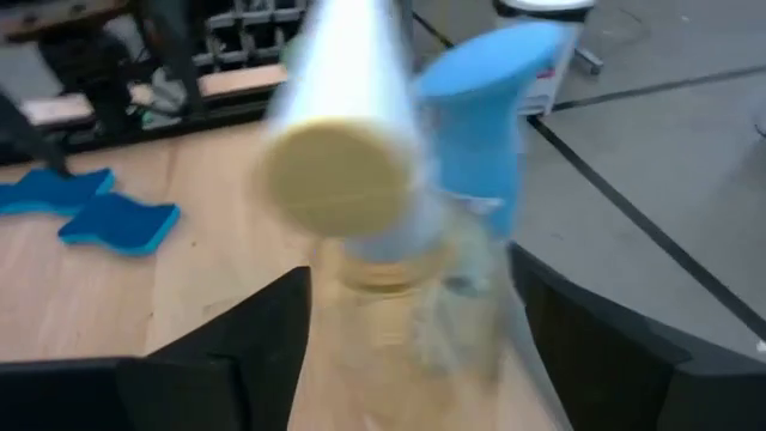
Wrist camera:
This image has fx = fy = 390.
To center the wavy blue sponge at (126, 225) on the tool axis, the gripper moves 291mm to the left and 98mm down.
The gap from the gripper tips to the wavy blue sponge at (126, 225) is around 423mm.
